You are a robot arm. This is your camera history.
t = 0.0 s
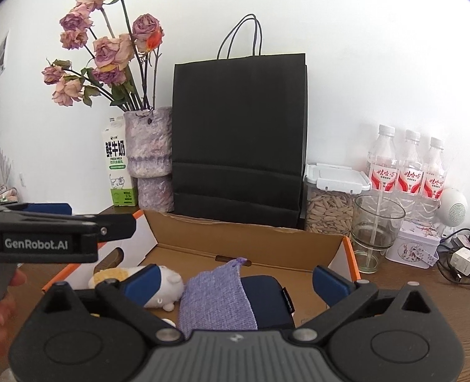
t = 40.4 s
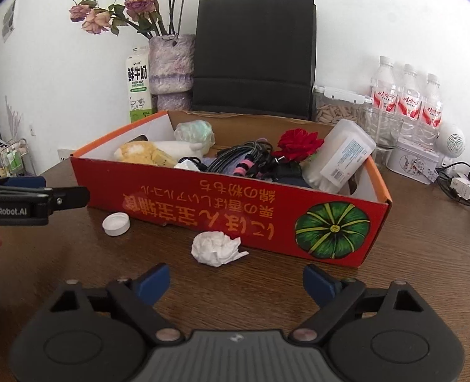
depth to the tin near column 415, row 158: 13.3 inches
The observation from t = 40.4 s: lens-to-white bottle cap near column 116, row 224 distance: 8.5 inches
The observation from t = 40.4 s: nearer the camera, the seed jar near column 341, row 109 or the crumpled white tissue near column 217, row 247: The crumpled white tissue
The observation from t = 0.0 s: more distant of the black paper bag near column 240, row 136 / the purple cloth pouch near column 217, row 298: The black paper bag
